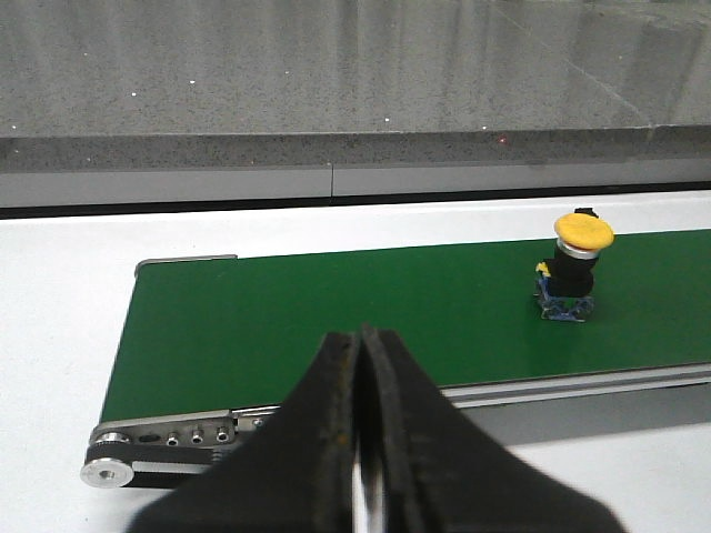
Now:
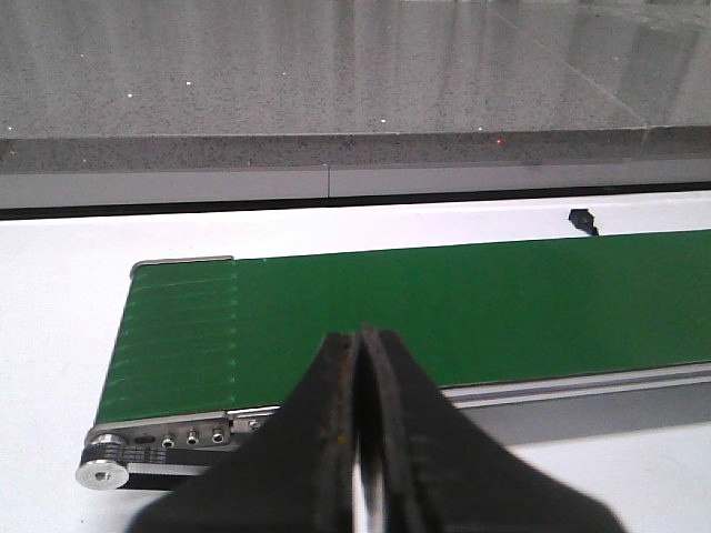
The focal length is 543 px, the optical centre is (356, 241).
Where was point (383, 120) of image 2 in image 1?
[387, 119]
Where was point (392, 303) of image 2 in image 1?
[396, 302]
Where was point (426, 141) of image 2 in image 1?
[429, 140]
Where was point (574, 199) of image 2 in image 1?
[579, 198]
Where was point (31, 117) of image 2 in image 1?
[35, 115]
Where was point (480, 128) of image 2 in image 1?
[484, 127]
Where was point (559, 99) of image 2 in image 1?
[563, 98]
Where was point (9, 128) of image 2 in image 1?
[13, 127]
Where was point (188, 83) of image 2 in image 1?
[191, 82]
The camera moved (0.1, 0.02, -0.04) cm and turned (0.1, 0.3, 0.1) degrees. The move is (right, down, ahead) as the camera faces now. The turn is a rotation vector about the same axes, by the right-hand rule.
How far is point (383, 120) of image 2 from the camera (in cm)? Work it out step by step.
In image 1: (387, 119)
Lens distortion: small
With the camera's turn undone = (387, 119) rotated by (-0.1, -0.3, -0.1) degrees = (384, 120)
Disparity in x = 384 - 383 = 1 px, too small to triangulate
Estimated depth ≈ 62.2 cm
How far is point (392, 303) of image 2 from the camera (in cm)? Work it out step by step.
In image 1: (396, 302)
Lens distortion: small
With the camera's turn undone = (396, 302) rotated by (-0.1, -0.3, -0.1) degrees = (393, 303)
Disparity in x = 393 - 392 = 1 px, too small to triangulate
Estimated depth ≈ 41.5 cm
